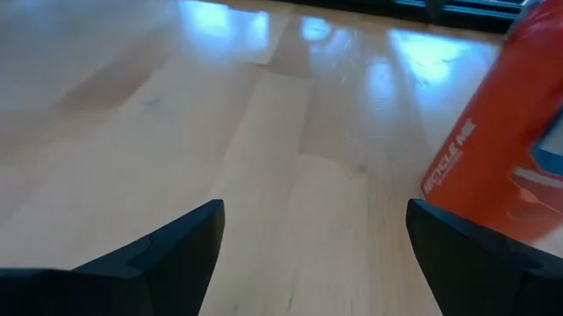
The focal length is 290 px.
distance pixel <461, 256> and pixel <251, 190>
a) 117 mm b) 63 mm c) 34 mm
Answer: a) 117 mm
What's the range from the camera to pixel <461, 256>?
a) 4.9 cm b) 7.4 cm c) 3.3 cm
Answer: b) 7.4 cm
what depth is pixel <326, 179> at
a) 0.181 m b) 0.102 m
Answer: a) 0.181 m
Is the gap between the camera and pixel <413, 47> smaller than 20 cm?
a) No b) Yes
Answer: a) No
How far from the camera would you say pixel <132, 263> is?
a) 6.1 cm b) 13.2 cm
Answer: a) 6.1 cm
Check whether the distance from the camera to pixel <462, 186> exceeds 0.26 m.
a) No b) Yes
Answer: a) No
